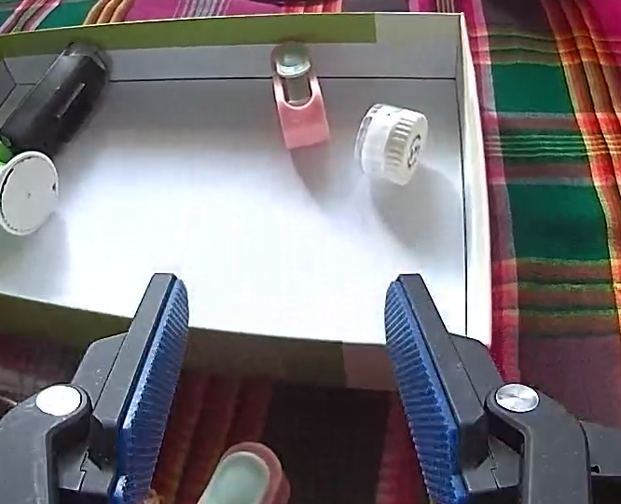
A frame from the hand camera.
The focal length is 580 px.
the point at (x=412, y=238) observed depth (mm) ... 199
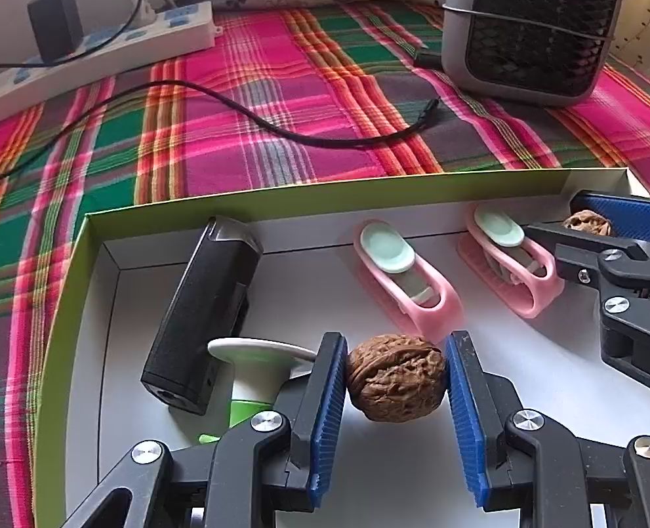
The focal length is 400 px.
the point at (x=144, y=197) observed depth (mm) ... 191
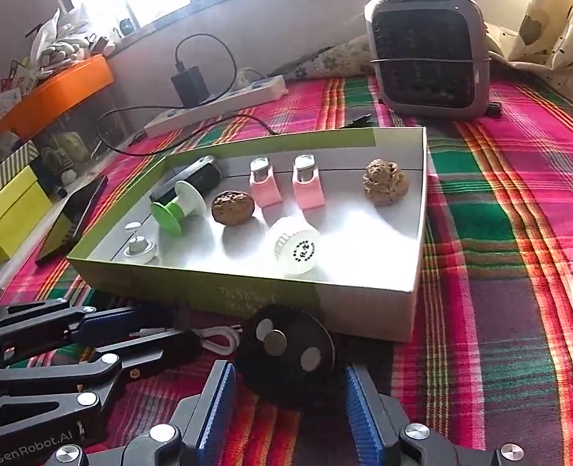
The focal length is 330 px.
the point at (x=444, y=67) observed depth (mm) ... 252
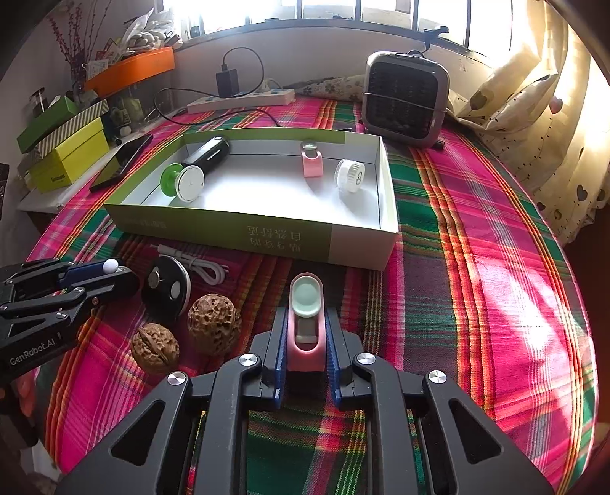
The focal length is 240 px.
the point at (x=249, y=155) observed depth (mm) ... 250
